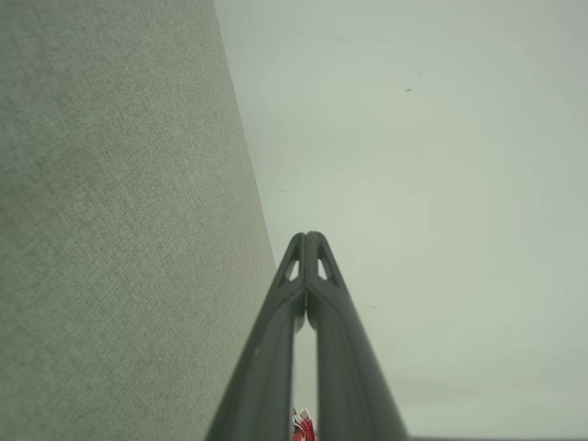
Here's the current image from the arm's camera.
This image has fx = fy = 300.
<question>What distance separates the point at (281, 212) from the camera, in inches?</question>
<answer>Approximately 24.4 in.</answer>
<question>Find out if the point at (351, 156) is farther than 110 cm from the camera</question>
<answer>No.</answer>
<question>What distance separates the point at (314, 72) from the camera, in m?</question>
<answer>Approximately 0.498 m.</answer>
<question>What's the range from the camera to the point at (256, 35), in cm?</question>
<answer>Approximately 47.5 cm.</answer>
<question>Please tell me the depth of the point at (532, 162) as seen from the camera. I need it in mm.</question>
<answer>Approximately 494 mm.</answer>
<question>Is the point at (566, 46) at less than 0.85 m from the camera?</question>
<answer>Yes.</answer>
